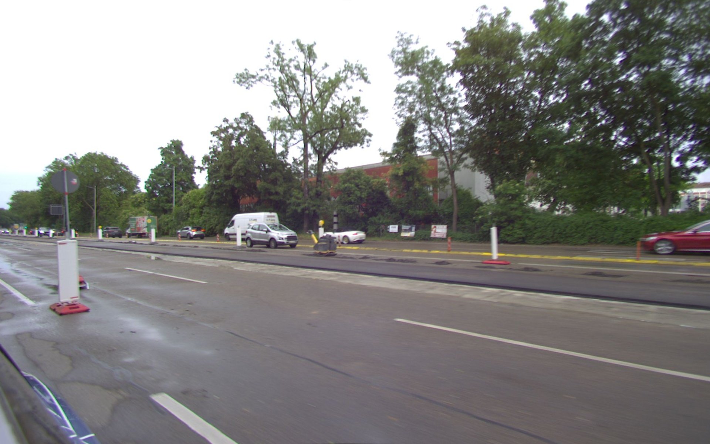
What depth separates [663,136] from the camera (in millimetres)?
22302

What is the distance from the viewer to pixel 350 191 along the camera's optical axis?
2978 cm

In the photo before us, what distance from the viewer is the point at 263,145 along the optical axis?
32.3 metres

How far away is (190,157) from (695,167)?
57.5m

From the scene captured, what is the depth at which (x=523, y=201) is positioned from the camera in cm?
2158

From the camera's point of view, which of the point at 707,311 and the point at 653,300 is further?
the point at 653,300

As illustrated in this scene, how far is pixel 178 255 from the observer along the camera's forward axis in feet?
65.7

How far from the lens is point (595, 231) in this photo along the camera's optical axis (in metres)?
19.7

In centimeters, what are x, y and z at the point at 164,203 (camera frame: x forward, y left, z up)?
(5482, 2754, 244)

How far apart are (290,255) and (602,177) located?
747 inches

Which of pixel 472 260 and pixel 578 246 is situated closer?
pixel 472 260

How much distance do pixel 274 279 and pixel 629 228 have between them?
18.5 meters

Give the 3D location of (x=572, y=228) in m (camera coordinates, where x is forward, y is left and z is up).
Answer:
(20.32, -12.31, -0.39)

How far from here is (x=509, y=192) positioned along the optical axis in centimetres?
2154

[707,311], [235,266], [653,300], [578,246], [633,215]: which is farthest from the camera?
[633,215]

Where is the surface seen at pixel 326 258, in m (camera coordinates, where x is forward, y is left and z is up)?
(15.63, 0.98, -1.57)

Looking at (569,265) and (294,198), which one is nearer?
(569,265)

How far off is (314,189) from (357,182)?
20.7 ft

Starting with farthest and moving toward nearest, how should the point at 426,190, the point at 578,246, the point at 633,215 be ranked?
the point at 426,190 > the point at 633,215 > the point at 578,246

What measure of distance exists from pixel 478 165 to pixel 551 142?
343 inches

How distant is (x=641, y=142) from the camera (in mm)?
18867

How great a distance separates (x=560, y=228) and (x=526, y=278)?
13568 mm

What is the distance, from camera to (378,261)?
14404mm
